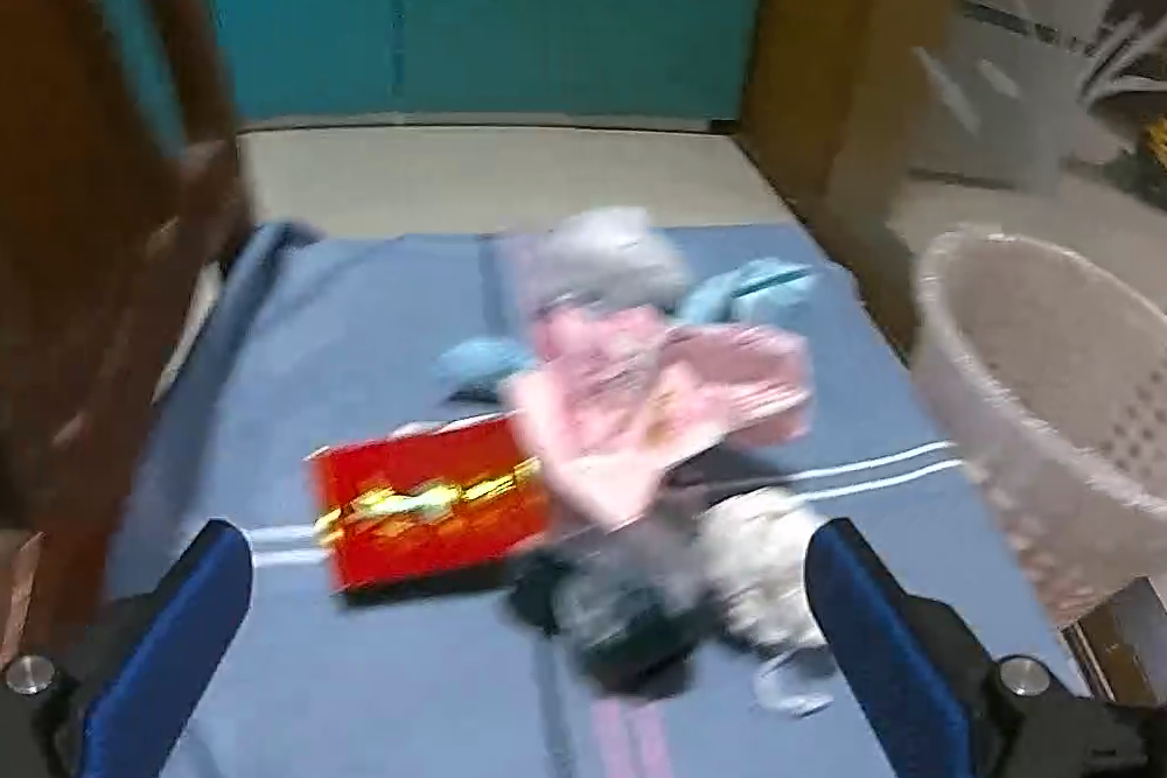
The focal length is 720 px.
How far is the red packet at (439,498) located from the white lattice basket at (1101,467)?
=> 0.312 meters.
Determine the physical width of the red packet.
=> 0.055 meters.
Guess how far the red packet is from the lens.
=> 0.266 meters.
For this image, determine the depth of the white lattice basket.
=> 0.260 meters.
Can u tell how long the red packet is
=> 0.088 meters.
